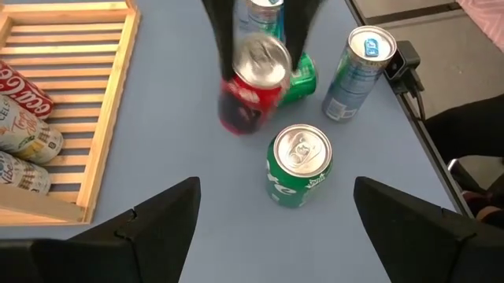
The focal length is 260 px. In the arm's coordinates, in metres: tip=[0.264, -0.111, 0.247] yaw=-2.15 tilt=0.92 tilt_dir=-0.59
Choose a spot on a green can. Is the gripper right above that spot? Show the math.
Green can: pixel (300, 149)
Spot straight below the gripper: (262, 264)
Offset right in the image ≈ 0.035 m
Offset up in the image ≈ 0.086 m
Image right, in the arm's axes = (cos(yaw), sin(yaw)) = (cos(-2.15), sin(-2.15)) = (-0.547, -0.837)
Image up, in the arm's axes = (-sin(yaw), cos(yaw)) = (0.837, -0.547)
Move = offset right × image right + offset up × image up = 0.035 × (-0.547, -0.837) + 0.086 × (0.837, -0.547) = (0.053, -0.076) m
New position = tip + move = (0.264, -0.111) + (0.053, -0.076) = (0.317, -0.187) m
Distance to move = √(0.053² + (-0.076)²) = 0.093 m
Lined up (within 0.02 m)? 0.093 ≥ 0.02, so no
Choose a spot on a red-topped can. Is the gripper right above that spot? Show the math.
Red-topped can: pixel (254, 90)
Spot straight below the gripper: (262, 264)
Offset right in the image ≈ -0.009 m
Offset up in the image ≈ 0.115 m
Image right, in the arm's axes = (cos(yaw), sin(yaw)) = (cos(-2.15), sin(-2.15)) = (-0.547, -0.837)
Image up, in the arm's axes = (-sin(yaw), cos(yaw)) = (0.837, -0.547)
Move = offset right × image right + offset up × image up = -0.009 × (-0.547, -0.837) + 0.115 × (0.837, -0.547) = (0.101, -0.055) m
New position = tip + move = (0.264, -0.111) + (0.101, -0.055) = (0.365, -0.166) m
Distance to move = √(0.101² + (-0.055)²) = 0.115 m
Lined up (within 0.02 m)? 0.115 ≥ 0.02, so no
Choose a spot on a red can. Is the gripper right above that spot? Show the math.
Red can: pixel (18, 89)
Spot straight below the gripper: (262, 264)
Offset right in the image ≈ -0.322 m
Offset up in the image ≈ 0.198 m
Image right, in the arm's axes = (cos(yaw), sin(yaw)) = (cos(-2.15), sin(-2.15)) = (-0.547, -0.837)
Image up, in the arm's axes = (-sin(yaw), cos(yaw)) = (0.837, -0.547)
Move = offset right × image right + offset up × image up = -0.322 × (-0.547, -0.837) + 0.198 × (0.837, -0.547) = (0.342, 0.161) m
New position = tip + move = (0.264, -0.111) + (0.342, 0.161) = (0.606, 0.050) m
Distance to move = √(0.342² + 0.161²) = 0.378 m
Lined up (within 0.02 m)? 0.378 ≥ 0.02, so no
